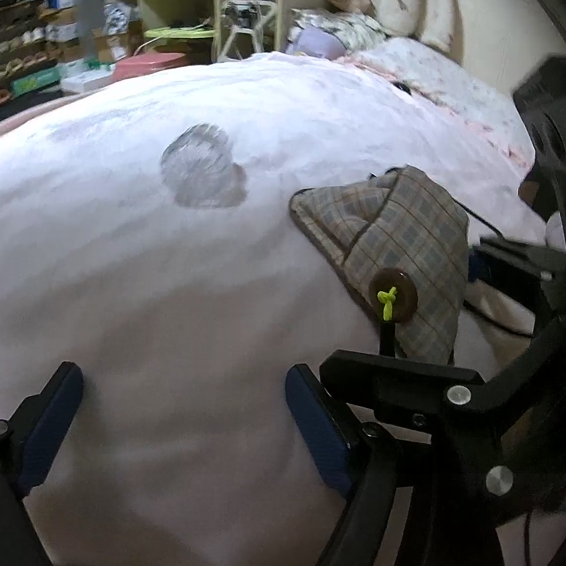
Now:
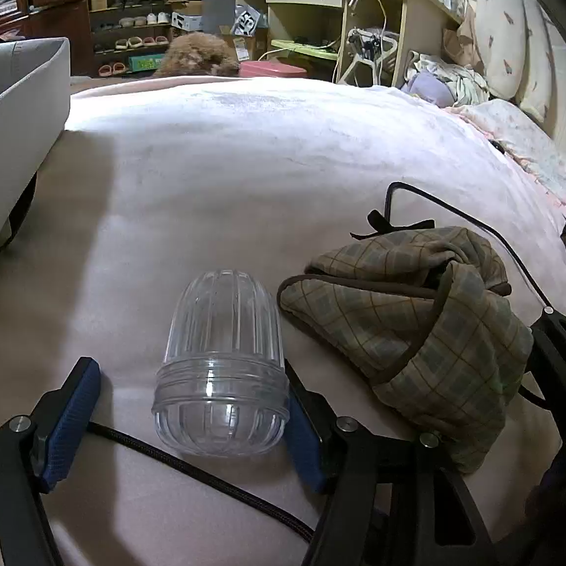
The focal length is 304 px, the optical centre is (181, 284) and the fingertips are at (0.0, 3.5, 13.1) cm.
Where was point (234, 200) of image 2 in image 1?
[60, 289]
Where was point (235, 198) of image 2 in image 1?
[62, 285]
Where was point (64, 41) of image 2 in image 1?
out of view
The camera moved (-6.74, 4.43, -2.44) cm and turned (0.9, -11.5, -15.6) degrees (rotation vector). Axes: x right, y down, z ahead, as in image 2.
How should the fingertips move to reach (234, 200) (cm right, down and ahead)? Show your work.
Same point in image 1: (60, 289)
Lens distortion: too large to triangulate
Depth by eye ≈ 17.1 cm
Right of the camera ≈ 3.1 cm
Down from the camera ≈ -4.9 cm
Offset = (right, down, depth) - fingertips = (3.1, -4.9, 17.1) - (0.0, 3.5, 13.1) = (3.1, -8.4, 4.0) cm
Between the fingers? no
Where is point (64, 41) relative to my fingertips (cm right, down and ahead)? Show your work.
Same point in image 1: out of view, so can't triangulate
Depth by eye ≈ 16.7 cm
Right of the camera ≈ -9.1 cm
Down from the camera ≈ -19.0 cm
Offset = (right, down, depth) - fingertips = (-9.1, -19.0, 16.7) - (0.0, 3.5, 13.1) = (-9.1, -22.5, 3.6) cm
Between the fingers? no
